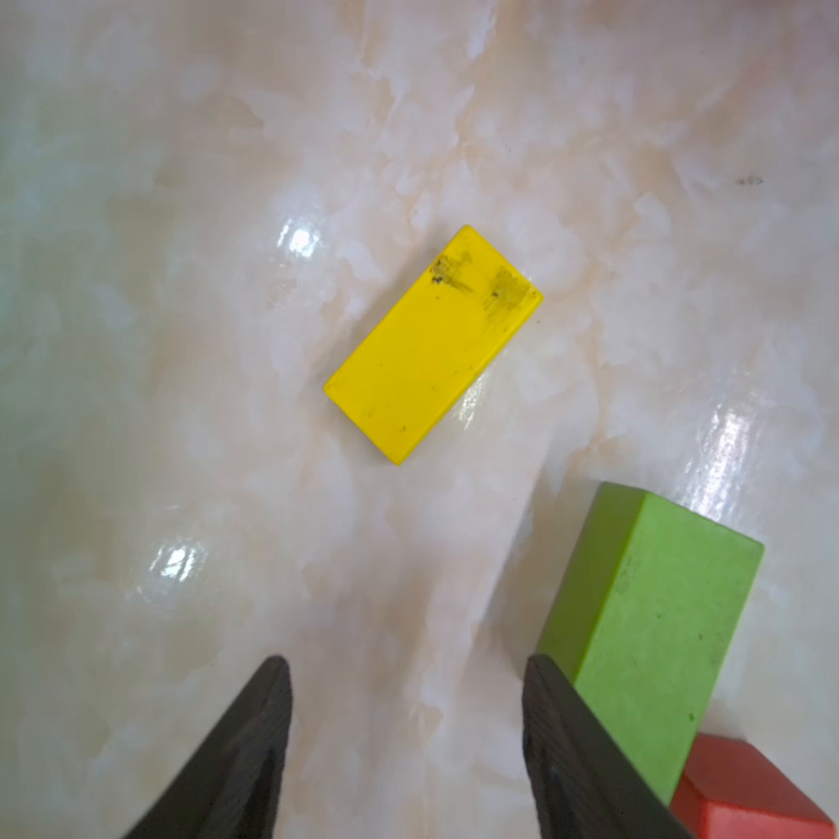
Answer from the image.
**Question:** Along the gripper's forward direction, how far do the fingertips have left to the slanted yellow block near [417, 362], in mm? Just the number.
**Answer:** 58

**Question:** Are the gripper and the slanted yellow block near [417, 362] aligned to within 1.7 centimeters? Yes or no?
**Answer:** no

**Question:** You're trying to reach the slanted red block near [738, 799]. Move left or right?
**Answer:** right

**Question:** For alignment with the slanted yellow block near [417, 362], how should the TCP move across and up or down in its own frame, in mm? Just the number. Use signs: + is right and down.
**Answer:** 1, -41

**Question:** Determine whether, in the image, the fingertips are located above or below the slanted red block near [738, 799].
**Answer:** above

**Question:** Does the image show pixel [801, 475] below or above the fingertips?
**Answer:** above

